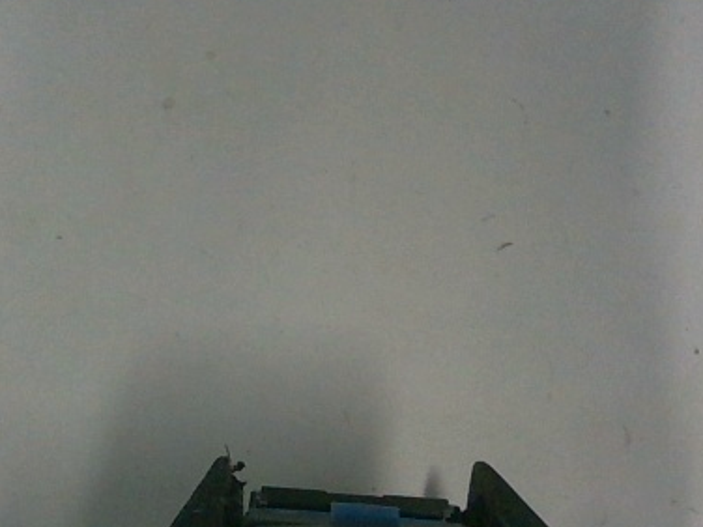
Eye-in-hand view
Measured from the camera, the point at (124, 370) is 12.1 cm away.
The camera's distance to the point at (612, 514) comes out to 12.2 cm.
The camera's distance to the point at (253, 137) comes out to 13.6 cm.
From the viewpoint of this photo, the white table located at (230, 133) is 13.6 cm away.
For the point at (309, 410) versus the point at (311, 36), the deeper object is the point at (311, 36).
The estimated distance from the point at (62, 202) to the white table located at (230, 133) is 3.3 cm.
